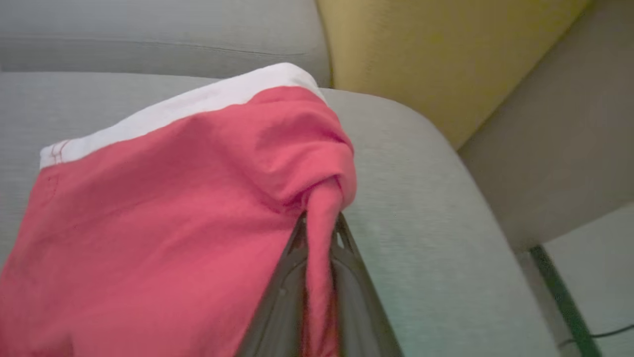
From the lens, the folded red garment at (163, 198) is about 14 cm away.
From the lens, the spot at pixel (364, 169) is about 22 cm away.
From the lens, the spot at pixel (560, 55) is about 35 cm away.
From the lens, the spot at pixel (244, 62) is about 37 cm away.
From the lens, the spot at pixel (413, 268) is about 17 cm away.
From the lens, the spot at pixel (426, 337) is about 15 cm away.
